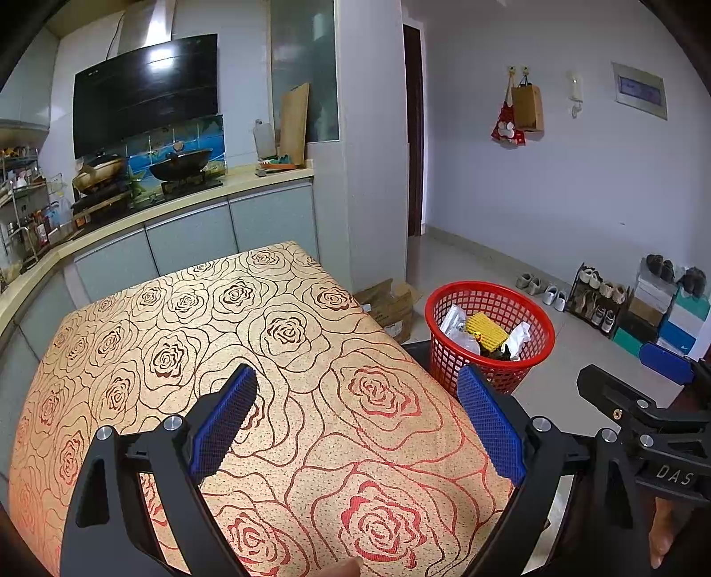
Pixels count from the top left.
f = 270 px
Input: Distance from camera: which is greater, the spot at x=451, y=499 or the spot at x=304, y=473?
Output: Comparing how far the spot at x=451, y=499 and the spot at x=304, y=473 are from the camera, the farther is the spot at x=304, y=473.
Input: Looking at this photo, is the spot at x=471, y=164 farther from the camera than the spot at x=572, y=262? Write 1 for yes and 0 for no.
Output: 1
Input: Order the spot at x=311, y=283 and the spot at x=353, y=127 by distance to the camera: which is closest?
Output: Of the spot at x=311, y=283 and the spot at x=353, y=127, the one in front from the camera's view is the spot at x=311, y=283.
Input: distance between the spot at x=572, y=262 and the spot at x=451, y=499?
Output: The vector from the spot at x=572, y=262 to the spot at x=451, y=499 has a length of 1.949 meters.
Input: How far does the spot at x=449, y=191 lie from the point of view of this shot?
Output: From the lens, the spot at x=449, y=191 is about 2.153 meters away.
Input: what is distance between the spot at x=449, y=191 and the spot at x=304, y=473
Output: A straight line from the spot at x=449, y=191 to the spot at x=304, y=473 would be 2.380 meters long.
